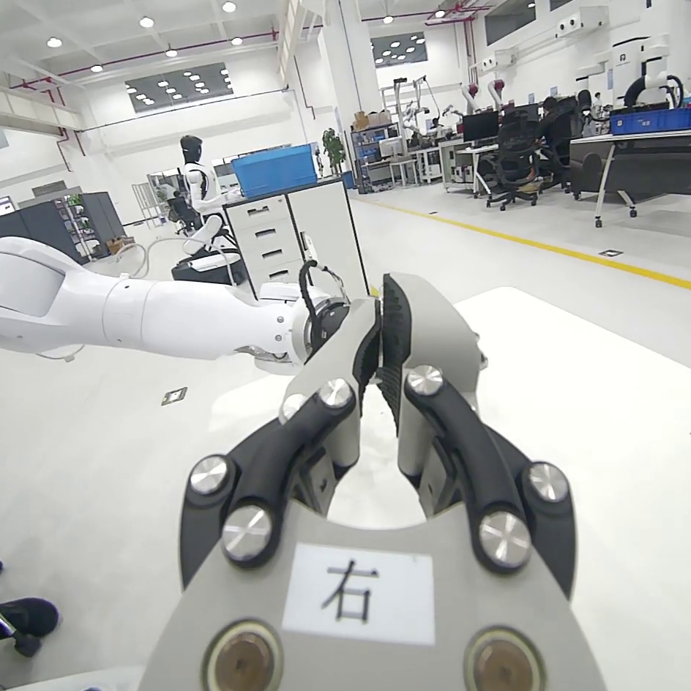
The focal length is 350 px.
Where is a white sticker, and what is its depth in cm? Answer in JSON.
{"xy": [391, 581], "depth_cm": 5.9}
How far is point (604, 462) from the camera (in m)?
0.327
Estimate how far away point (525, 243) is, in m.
2.915
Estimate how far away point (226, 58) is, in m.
6.016
